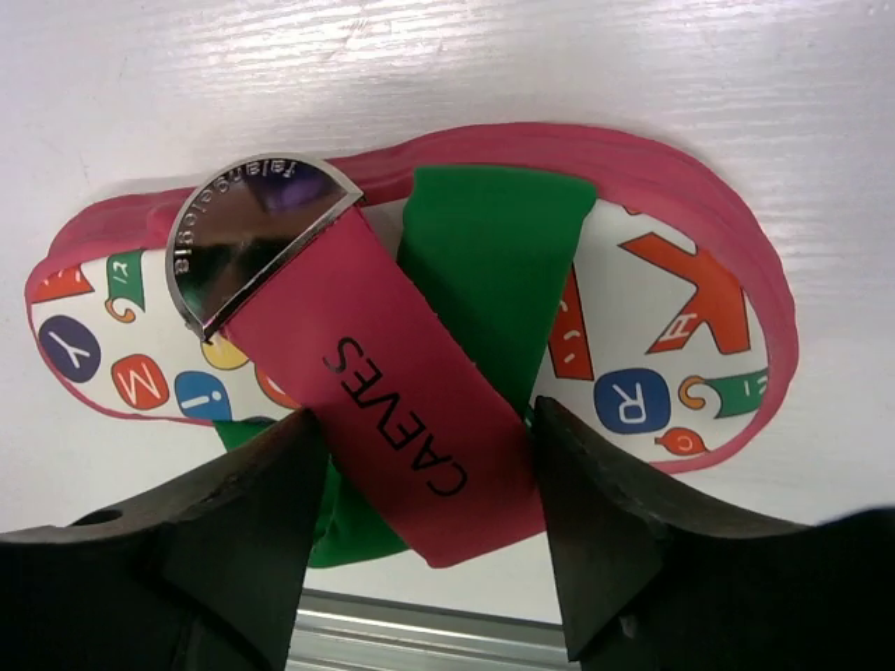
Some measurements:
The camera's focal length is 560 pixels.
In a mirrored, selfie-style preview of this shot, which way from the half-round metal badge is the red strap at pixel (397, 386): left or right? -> left
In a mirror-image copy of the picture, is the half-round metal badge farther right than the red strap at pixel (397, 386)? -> yes
